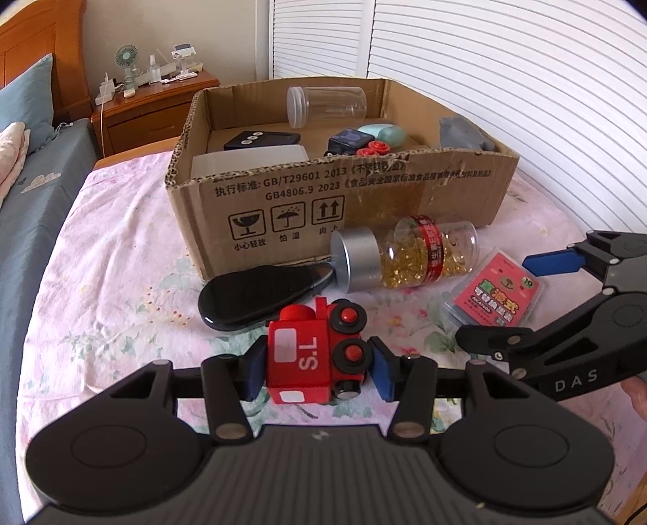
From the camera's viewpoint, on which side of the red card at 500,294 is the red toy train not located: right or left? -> right
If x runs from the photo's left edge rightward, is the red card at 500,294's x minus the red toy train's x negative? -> no
